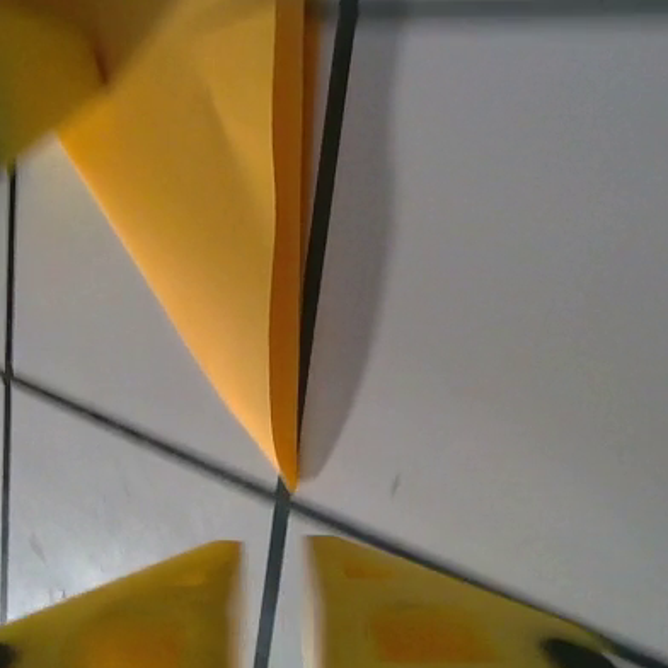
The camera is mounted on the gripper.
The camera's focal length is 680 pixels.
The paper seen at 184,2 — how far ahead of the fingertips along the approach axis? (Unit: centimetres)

approximately 9.0 centimetres

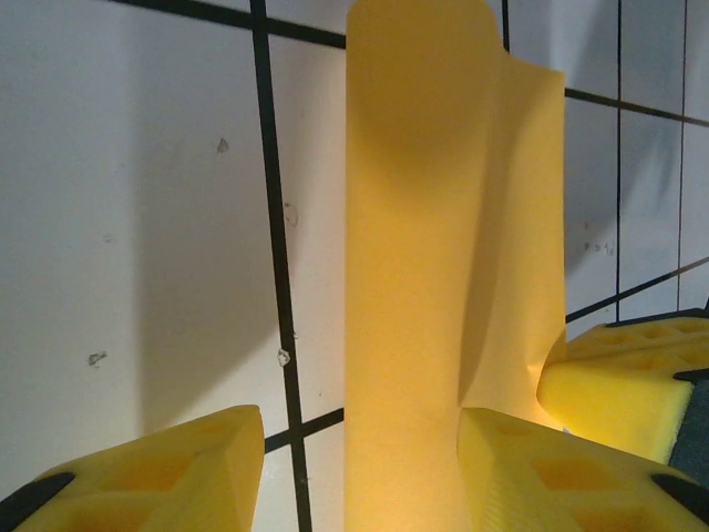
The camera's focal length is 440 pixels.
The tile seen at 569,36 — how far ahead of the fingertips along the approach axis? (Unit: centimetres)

approximately 14.3 centimetres

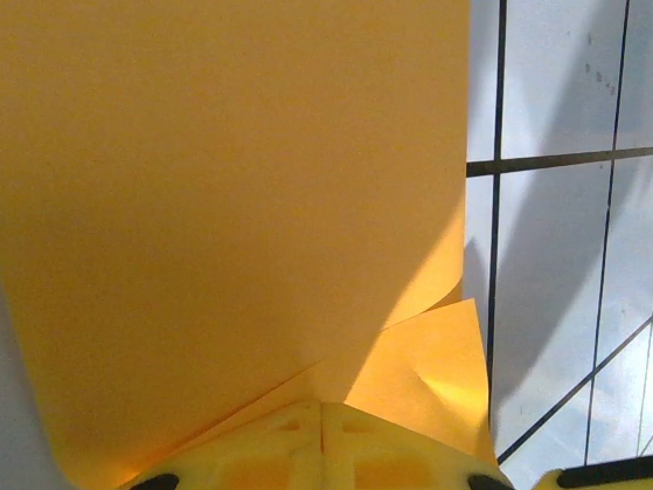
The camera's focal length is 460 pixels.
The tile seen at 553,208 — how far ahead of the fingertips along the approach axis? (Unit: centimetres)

approximately 8.3 centimetres

